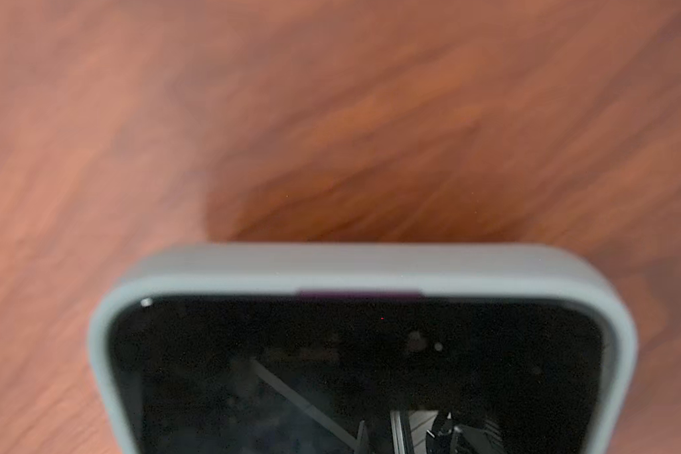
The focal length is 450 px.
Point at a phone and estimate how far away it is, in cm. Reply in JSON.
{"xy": [364, 406], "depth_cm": 7.1}
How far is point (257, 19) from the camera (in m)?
0.067
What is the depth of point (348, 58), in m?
0.068
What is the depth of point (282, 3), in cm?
6.5
